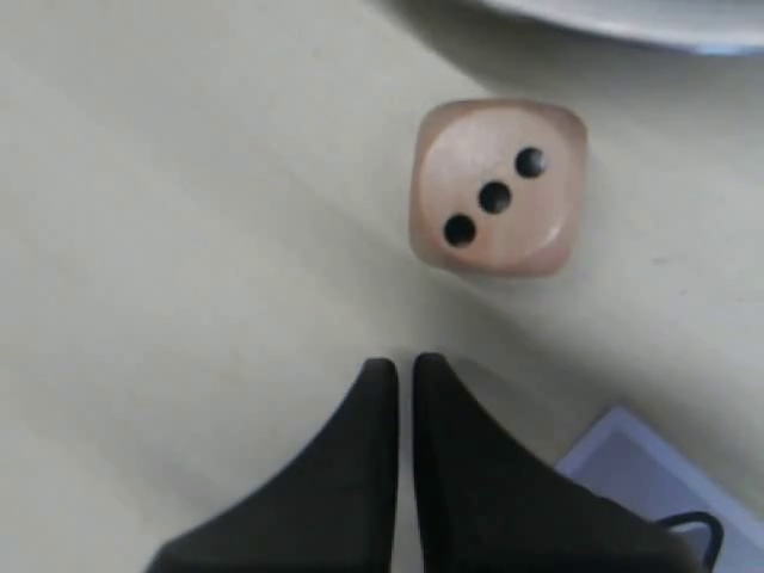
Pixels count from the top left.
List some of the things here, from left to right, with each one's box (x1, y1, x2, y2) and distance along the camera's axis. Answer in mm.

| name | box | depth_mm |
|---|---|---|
| wooden die | [409, 100, 587, 276] | 104 |
| purple plastic card | [557, 407, 764, 573] | 128 |

